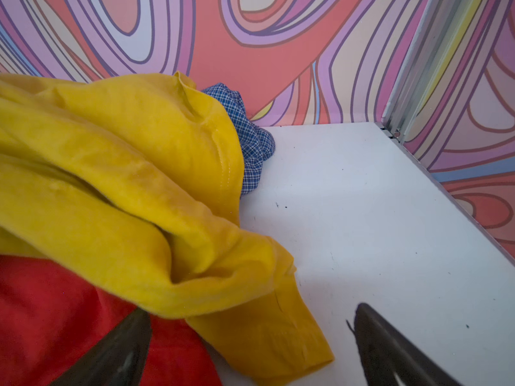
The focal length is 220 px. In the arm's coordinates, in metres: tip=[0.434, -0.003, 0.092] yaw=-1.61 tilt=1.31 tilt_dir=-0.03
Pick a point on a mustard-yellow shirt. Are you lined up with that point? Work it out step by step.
Mustard-yellow shirt: pixel (102, 167)
Where the gripper would land if it went straight down: (248, 357)
Error right in the picture: about -0.063 m
Error up in the picture: about 0.043 m
Picture right, in the arm's axes = (cos(yaw), sin(yaw)) = (cos(-1.61), sin(-1.61)) = (-0.039, -0.999)
Picture up, in the arm's axes = (-sin(yaw), cos(yaw)) = (0.999, -0.039)
Move = error right * picture right + error up * picture up = -0.063 * (-0.039, -0.999) + 0.043 * (0.999, -0.039) = (0.045, 0.061) m
Target = tip + move = (0.434, -0.003) + (0.045, 0.061) = (0.479, 0.058) m
Length of the move = sqrt(0.045^2 + 0.061^2) = 0.076 m
Lined up (within 0.02 m)? 0.076 >= 0.02, so no
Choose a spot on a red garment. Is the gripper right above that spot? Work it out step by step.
Red garment: pixel (19, 317)
Where the gripper would land if it went straight down: (248, 357)
Error right in the picture: about -0.104 m
Error up in the picture: about 0.002 m
Picture right, in the arm's axes = (cos(yaw), sin(yaw)) = (cos(-1.61), sin(-1.61)) = (-0.039, -0.999)
Picture up, in the arm's axes = (-sin(yaw), cos(yaw)) = (0.999, -0.039)
Move = error right * picture right + error up * picture up = -0.104 * (-0.039, -0.999) + 0.002 * (0.999, -0.039) = (0.006, 0.104) m
Target = tip + move = (0.434, -0.003) + (0.006, 0.104) = (0.440, 0.101) m
Length of the move = sqrt(0.006^2 + 0.104^2) = 0.104 m
Lined up (within 0.02 m)? 0.104 >= 0.02, so no
